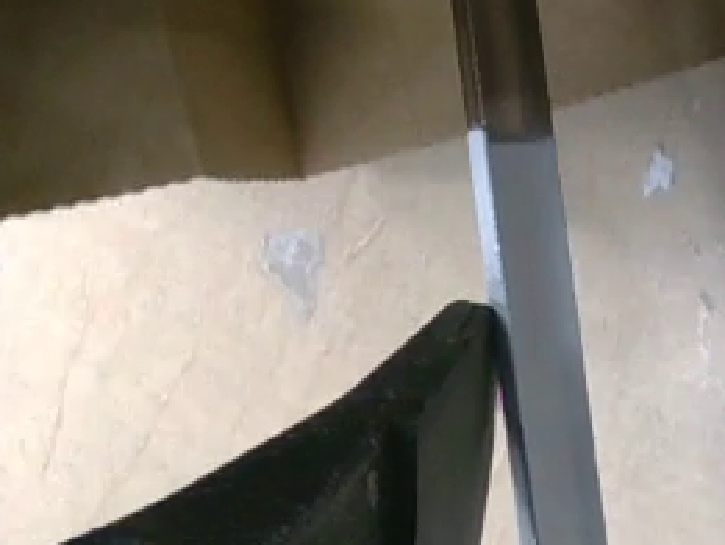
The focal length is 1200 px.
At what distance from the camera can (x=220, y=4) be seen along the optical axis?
0.718 feet

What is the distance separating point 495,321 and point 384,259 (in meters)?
0.09

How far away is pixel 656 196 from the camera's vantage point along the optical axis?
0.622 ft

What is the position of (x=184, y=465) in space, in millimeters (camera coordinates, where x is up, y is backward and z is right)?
(-42, -286, -36)

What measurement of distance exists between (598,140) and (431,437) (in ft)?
0.32

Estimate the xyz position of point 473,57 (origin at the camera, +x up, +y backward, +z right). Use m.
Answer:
(0.024, -0.136, 0.013)

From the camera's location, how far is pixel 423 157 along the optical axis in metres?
0.22

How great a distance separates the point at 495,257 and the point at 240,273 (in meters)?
0.13

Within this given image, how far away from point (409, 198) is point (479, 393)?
0.10 m

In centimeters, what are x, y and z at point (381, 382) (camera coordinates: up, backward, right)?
(-1.0, -11.8, 0.2)

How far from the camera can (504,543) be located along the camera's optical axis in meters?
0.23

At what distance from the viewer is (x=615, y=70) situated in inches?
7.46

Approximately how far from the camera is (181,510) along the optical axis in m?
0.09

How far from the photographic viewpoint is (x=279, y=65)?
0.752 feet

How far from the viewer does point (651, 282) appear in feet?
0.64

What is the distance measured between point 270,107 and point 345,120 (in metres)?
0.01

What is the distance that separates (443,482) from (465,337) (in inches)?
0.81

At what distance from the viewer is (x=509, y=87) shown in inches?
5.32
